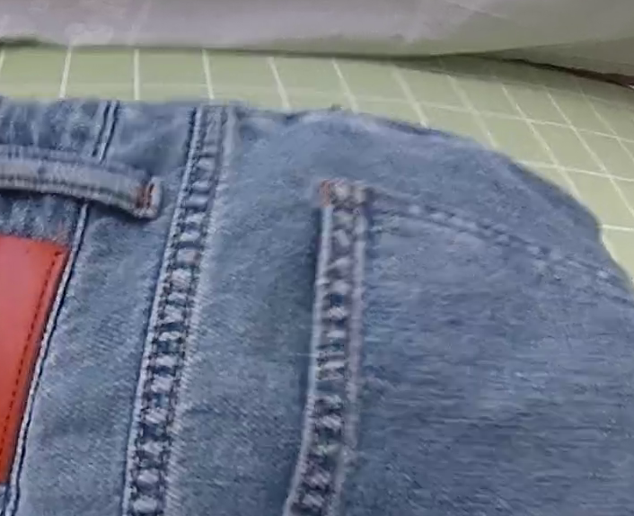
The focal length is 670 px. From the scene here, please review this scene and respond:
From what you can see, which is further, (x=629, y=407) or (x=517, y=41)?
(x=517, y=41)

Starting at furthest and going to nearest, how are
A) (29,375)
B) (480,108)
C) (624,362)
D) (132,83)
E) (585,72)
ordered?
(585,72), (480,108), (132,83), (624,362), (29,375)

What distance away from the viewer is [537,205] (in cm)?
21.4

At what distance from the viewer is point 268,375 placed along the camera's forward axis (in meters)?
0.152

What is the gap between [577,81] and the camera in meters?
0.457

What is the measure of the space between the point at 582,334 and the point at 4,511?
160 mm

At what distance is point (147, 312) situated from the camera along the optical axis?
157 millimetres

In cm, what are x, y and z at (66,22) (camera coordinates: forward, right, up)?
(34.7, -13.6, 13.9)

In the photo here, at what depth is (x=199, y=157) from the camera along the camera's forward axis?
182 millimetres

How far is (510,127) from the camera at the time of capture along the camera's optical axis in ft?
1.243

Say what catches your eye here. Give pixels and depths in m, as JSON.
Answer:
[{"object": "green checked sheet", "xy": [531, 89], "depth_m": 0.425}]

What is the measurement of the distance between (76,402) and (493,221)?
0.128m

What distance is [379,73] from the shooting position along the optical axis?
0.389m

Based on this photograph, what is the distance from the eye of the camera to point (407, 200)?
18.8 cm

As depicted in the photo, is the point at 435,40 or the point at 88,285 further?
the point at 435,40

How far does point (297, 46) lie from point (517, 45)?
14.3cm

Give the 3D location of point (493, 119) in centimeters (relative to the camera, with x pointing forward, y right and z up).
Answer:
(38.1, 10.6, 8.3)

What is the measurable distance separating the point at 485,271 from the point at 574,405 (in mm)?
44
